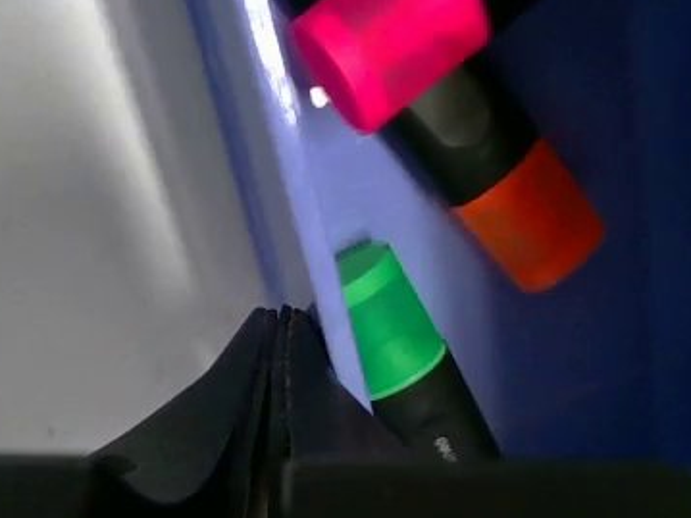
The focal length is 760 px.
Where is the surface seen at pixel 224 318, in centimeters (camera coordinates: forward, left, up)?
(18.8, 3.1, -1.5)

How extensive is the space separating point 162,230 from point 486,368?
98 millimetres

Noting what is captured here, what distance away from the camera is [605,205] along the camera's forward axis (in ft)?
0.68

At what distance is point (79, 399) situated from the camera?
18.4 centimetres

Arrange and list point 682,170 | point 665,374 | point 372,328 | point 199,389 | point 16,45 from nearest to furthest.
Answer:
point 199,389 < point 16,45 < point 372,328 < point 682,170 < point 665,374

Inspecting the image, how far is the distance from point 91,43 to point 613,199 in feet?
0.46

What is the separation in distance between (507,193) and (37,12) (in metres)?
0.11

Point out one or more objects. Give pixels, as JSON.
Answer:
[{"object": "blue drawer", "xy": [224, 60]}]

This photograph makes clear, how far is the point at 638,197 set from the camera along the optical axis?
0.686 feet

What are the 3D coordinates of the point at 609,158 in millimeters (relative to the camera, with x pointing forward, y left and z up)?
(202, -70, 27)

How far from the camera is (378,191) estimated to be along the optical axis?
188 mm

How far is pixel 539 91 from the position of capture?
0.19m

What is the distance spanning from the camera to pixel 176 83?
16.7 centimetres

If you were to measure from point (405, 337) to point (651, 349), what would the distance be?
0.299ft

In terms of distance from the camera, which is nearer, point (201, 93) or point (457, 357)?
point (201, 93)

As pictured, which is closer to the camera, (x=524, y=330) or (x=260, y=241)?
(x=260, y=241)

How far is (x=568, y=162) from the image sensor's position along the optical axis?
0.20m

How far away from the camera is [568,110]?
19.5cm
